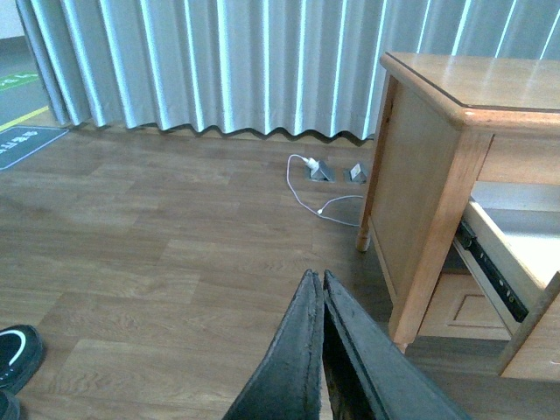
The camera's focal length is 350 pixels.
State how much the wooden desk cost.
Can't tell from the photo.
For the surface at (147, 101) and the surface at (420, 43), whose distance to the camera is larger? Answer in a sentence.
The surface at (147, 101) is further away.
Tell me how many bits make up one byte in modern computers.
Eight bits.
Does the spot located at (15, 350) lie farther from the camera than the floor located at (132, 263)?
nope
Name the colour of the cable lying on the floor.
The cable on the floor is white.
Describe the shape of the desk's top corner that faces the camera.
The corner of the desk's top looks cut off at an angle rather than sharply square.
